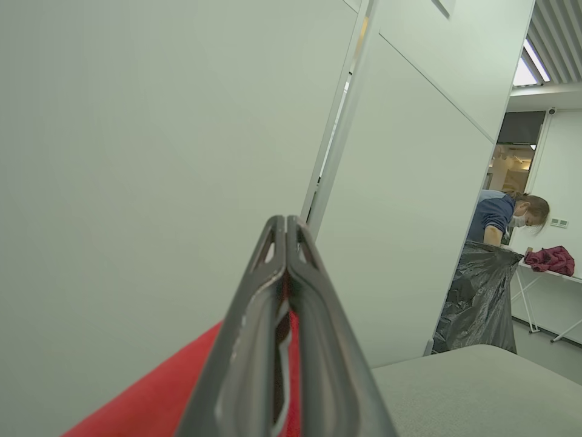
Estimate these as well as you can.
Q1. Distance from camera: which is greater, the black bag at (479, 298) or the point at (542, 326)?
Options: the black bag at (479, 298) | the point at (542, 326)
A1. the point at (542, 326)

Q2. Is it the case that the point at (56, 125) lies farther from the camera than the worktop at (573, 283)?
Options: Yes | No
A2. No

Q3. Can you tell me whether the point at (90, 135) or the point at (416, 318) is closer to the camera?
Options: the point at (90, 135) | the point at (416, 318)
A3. the point at (90, 135)

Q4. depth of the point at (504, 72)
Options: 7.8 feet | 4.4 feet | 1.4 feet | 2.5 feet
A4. 4.4 feet

